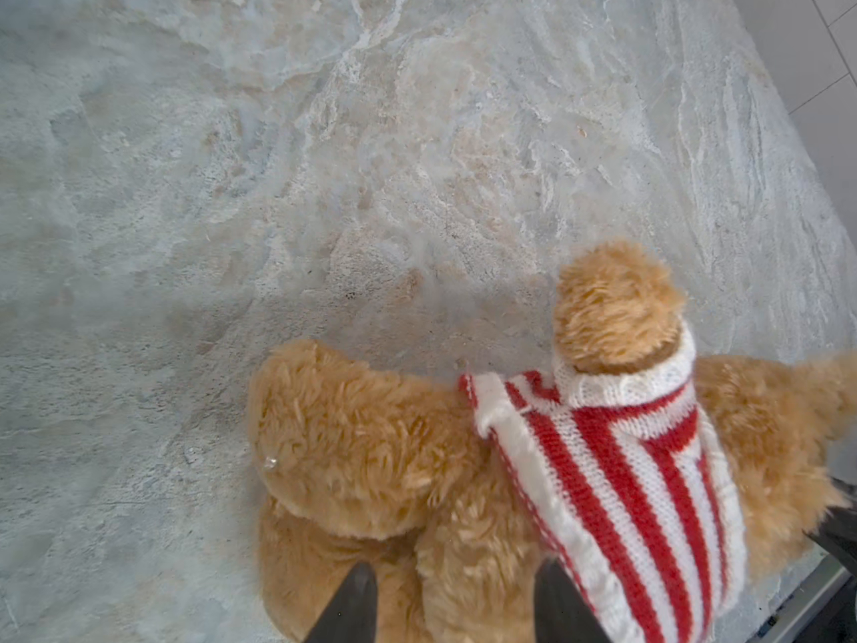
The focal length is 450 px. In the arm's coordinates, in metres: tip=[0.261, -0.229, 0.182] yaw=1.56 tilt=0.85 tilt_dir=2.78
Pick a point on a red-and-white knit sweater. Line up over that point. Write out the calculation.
Red-and-white knit sweater: pixel (607, 444)
Going straight down, the gripper lands at: (375, 547)
Error right in the image ≈ 0.063 m
Error up in the image ≈ 0.030 m
Image right, in the arm's axes = (cos(yaw), sin(yaw)) = (cos(1.56), sin(1.56)) = (0.011, 1.000)
Image up, in the arm's axes = (-sin(yaw), cos(yaw)) = (-1.000, 0.011)
Move = error right × image right + error up × image up = 0.063 × (0.011, 1.000) + 0.030 × (-1.000, 0.011) = (-0.029, 0.063) m
New position = tip + move = (0.261, -0.229) + (-0.029, 0.063) = (0.232, -0.166) m
Length of the move = √((-0.029)² + 0.063²) = 0.069 m
Lined up to begin with (within 0.02 m)? 0.069 ≥ 0.02, so no
